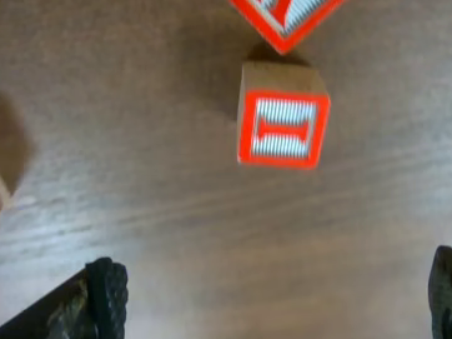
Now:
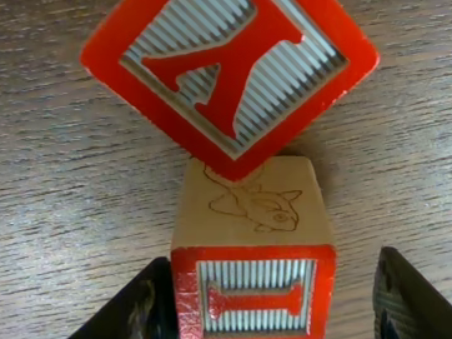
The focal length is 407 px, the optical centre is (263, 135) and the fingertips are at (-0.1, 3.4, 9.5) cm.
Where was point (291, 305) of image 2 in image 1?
[301, 137]
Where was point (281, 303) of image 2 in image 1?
[296, 135]
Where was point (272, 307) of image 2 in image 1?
[291, 137]
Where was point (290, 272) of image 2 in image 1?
[304, 113]
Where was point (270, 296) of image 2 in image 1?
[291, 129]
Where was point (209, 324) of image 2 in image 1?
[254, 146]
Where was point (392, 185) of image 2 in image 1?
[368, 86]
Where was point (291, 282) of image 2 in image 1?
[303, 121]
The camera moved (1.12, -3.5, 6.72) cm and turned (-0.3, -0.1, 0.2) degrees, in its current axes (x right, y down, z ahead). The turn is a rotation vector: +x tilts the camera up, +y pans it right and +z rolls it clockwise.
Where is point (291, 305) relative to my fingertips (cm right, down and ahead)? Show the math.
In image 1: (301, 137)
Lens distortion: small
Without the rotation = (301, 137) rotated by (0.3, 0.1, -0.2) degrees = (302, 135)
Shift in y = 135 − 305 = -170 px
Pixels from centre = 135 − 135 = 0 px
Depth = (focal length × move down − pixels from centre × move ahead) ÷ shift = (407 × (-3.5) − 0 × 6.72) ÷ (-170) = (-1424.5 − 0) ÷ (-170) = -1424.5 ÷ (-170) = 8.4 cm
Right of the camera = (x − centre x) × depth ÷ focal length = (291 − 263) × 8.4 ÷ 407 = 0.6 cm
Down from the camera = (y − centre y) × depth ÷ focal length = (305 − 135) × 8.4 ÷ 407 = 3.5 cm
Offset = (right, down, depth) − fingertips = (0.6, 3.5, 8.4) − (-0.1, 3.4, 9.5) = (0.7, 0.1, -1.1) cm
Between the fingers? yes
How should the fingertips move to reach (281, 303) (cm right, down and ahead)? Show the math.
In image 1: (296, 135)
Lens distortion: small
Without the rotation = (296, 135) rotated by (0.3, 0.1, -0.2) degrees = (297, 133)
Shift in y = 133 − 303 = -170 px
Pixels from centre = 133 − 135 = -2 px
Depth = (focal length × move down − pixels from centre × move ahead) ÷ shift = (407 × (-3.5) − (-2) × 6.72) ÷ (-170) = (-1424.5 − (-13.44)) ÷ (-170) = -1411.06 ÷ (-170) = 8.3 cm
Right of the camera = (x − centre x) × depth ÷ focal length = (281 − 263) × 8.3 ÷ 407 = 0.4 cm
Down from the camera = (y − centre y) × depth ÷ focal length = (303 − 135) × 8.3 ÷ 407 = 3.4 cm
Offset = (right, down, depth) − fingertips = (0.4, 3.4, 8.3) − (-0.1, 3.4, 9.5) = (0.5, 0.0, -1.2) cm
Between the fingers? yes
